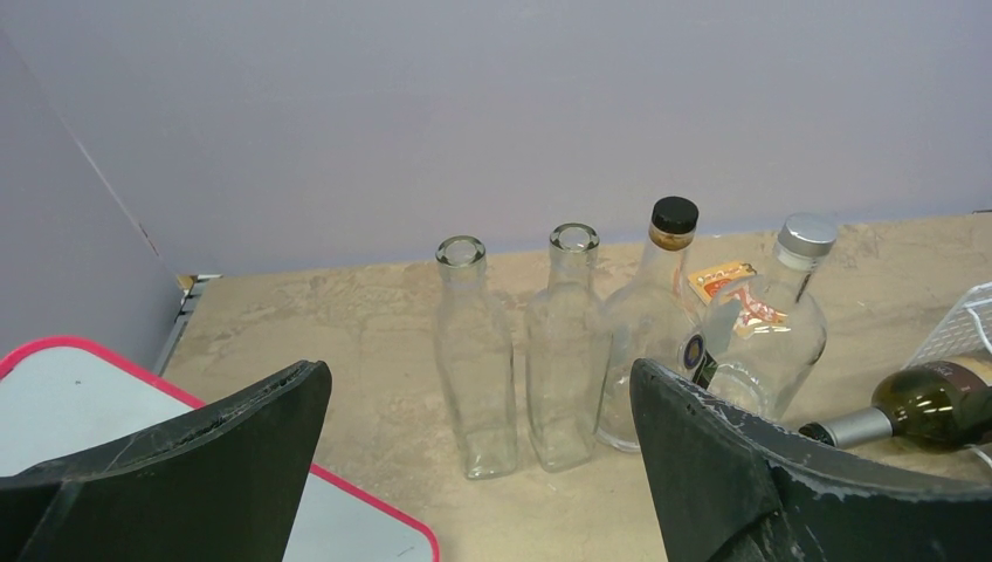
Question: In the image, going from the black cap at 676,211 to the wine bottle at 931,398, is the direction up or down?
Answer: Down

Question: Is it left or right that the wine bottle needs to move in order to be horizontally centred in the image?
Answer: Left

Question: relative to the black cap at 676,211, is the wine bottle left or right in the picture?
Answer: Right

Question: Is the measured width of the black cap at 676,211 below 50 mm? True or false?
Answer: True

